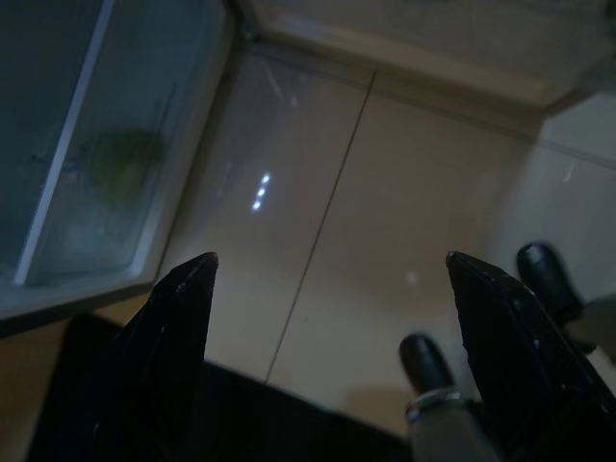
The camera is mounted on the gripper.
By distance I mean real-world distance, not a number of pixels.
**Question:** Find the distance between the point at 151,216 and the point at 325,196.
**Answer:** 28.4 centimetres

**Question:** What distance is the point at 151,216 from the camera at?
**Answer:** 60.5 centimetres

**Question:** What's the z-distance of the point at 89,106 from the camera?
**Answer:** 40.5 centimetres

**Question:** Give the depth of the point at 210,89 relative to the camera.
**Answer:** 62.3 centimetres

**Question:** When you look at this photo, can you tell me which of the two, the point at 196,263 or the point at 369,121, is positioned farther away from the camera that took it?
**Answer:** the point at 369,121

